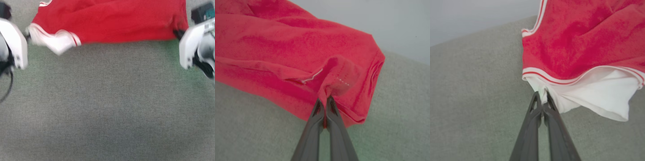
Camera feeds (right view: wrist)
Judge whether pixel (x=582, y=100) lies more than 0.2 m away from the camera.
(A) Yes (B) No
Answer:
B
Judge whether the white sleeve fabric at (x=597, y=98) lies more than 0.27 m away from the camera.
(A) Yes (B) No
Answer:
B
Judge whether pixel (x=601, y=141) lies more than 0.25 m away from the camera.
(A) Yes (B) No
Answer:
B
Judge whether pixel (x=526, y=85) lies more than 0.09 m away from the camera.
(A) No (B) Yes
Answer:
B
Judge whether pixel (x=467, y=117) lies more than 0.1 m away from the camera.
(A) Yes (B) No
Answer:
A
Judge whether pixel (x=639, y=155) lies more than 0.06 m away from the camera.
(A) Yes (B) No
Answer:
A
